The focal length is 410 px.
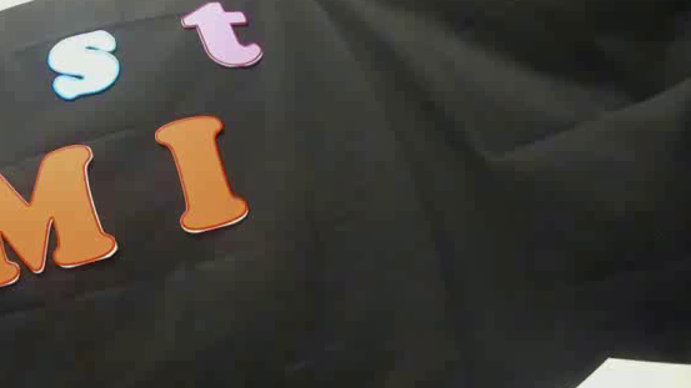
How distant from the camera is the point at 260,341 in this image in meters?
0.94

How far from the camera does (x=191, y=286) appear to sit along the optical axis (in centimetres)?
91.2

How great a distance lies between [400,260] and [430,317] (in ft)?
0.68

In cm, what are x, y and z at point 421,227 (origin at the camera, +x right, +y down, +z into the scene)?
(22.4, 10.3, 117.5)

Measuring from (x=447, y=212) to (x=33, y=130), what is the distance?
1.18 meters

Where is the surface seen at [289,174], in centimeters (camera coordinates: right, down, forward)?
(-15.2, -6.3, 112.1)

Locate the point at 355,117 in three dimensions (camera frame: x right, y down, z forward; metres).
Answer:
(0.041, -0.264, 1.235)

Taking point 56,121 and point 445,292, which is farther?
point 445,292

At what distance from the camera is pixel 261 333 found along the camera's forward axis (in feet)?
3.11

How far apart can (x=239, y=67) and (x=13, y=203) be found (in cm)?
79.7

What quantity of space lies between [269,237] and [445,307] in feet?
1.84

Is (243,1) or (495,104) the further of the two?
(243,1)

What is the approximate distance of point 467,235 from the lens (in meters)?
1.13

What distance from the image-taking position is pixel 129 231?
2.913ft

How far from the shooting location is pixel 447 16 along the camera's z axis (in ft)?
3.68

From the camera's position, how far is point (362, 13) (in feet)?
4.28

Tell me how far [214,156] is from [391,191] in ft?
1.67

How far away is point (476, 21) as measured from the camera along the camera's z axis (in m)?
1.06

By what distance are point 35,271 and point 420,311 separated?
3.391 ft

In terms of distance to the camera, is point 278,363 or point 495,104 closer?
point 278,363

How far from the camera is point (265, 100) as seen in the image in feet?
3.86

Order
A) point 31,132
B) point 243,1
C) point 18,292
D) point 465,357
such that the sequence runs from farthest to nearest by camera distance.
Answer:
point 243,1 > point 465,357 > point 31,132 > point 18,292

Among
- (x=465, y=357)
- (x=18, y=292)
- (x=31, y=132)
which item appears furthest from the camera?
(x=465, y=357)
